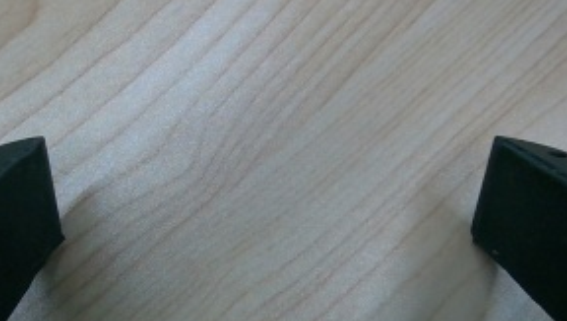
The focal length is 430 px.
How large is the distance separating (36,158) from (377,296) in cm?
7.6

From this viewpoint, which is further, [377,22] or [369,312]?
[377,22]

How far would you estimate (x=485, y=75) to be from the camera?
121mm

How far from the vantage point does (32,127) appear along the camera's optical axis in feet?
0.33

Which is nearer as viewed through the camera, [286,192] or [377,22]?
[286,192]

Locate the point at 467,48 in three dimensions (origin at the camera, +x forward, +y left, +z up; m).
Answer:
(0.123, -0.050, 0.031)

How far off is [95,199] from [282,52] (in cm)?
6.2

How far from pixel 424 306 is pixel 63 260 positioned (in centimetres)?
8.1

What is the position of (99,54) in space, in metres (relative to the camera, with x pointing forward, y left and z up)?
(0.111, 0.050, 0.029)

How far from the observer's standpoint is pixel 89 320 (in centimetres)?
8.8

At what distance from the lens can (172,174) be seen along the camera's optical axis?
101 millimetres

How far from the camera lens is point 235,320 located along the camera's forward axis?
9.1 cm

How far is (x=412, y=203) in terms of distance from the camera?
0.11m

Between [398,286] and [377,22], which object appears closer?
[398,286]

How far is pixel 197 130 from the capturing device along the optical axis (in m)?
0.11

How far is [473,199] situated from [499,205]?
2.3 centimetres

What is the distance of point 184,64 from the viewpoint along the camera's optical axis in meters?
0.11

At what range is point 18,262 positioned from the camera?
0.213ft

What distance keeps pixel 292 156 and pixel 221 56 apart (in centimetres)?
3.4

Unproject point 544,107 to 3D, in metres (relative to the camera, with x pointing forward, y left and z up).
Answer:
(0.119, -0.068, 0.014)

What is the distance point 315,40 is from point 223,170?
1.78 inches
